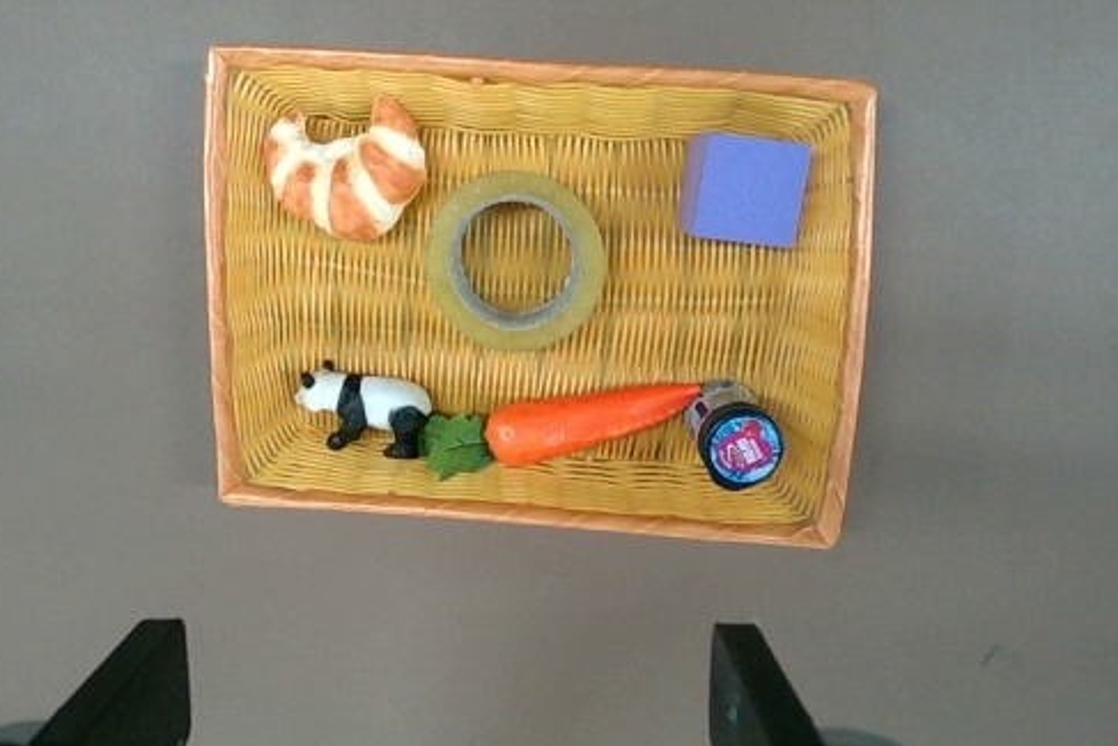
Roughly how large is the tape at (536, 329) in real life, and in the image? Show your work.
True size ~ 11.3 cm
Edges: (516, 173), (516, 350)
Size in the image = 350 - 173 = 177 px
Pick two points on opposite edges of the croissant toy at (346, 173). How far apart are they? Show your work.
True size ~ 9.7 cm
Edges: (272, 187), (423, 159)
Size in the image = sqrt((423 - 272)**2 + (187 - 159)**2) = 154 px
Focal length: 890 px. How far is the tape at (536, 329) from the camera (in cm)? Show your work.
Distance from the camera = focal length * true size / size in the image = 890 * 11.3 / 177 = 56.8 cm
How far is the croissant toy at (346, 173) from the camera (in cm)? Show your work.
Distance from the camera = focal length * true size / size in the image = 890 * 9.7 / 154 = 56.1 cm
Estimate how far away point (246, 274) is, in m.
0.574
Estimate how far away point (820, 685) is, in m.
0.635
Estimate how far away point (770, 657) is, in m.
0.136
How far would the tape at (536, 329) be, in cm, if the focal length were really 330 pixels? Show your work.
Distance from the camera = focal length * true size / size in the image = 330 * 11.3 / 177 = 21.1 cm
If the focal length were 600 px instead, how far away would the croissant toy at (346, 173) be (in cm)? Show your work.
Distance from the camera = focal length * true size / size in the image = 600 * 9.7 / 154 = 37.8 cm
